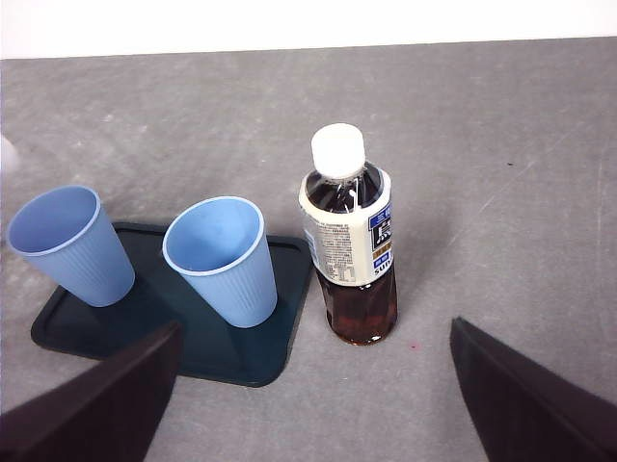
Give me the width of the bottle, please. Answer in inches. No need to be exact. Number only.
2
farther from camera: the bottle or the dark tray?
dark tray
